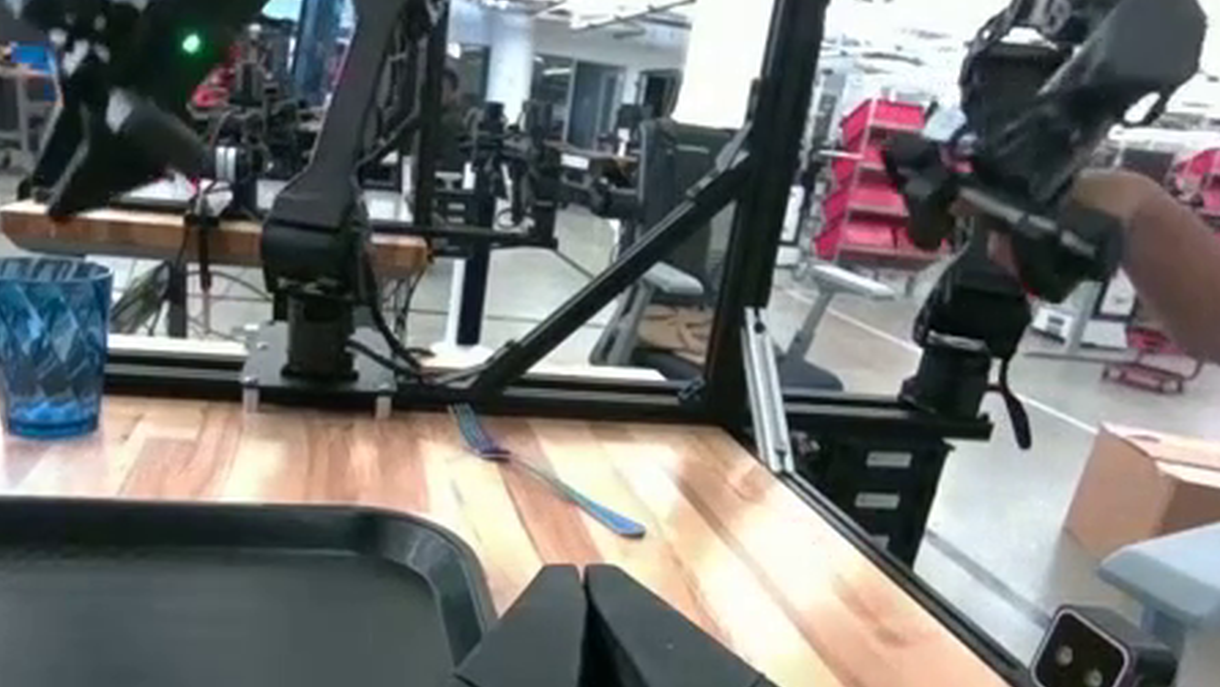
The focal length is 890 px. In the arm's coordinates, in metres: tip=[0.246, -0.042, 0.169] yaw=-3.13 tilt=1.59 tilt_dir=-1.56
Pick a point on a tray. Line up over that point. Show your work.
Tray: at (39, 636)
Spot straight below the gripper: below the image
Error right in the image: about -0.208 m
Error up in the image: about 0.257 m
Image right, in the arm's axes = (cos(yaw), sin(yaw)) = (cos(-3.13), sin(-3.13)) = (-1.000, -0.012)
Image up, in the arm's axes = (-sin(yaw), cos(yaw)) = (0.012, -1.000)
Move = error right * image right + error up * image up = -0.208 * (-1.000, -0.012) + 0.257 * (0.012, -1.000) = (0.211, -0.255) m
Target = tip + move = (0.246, -0.042) + (0.211, -0.255) = (0.457, -0.297) m
Distance to move = sqrt(0.211^2 + (-0.255)^2) = 0.331 m
Lined up to begin with (within 0.02 m)? 0.331 >= 0.02, so no
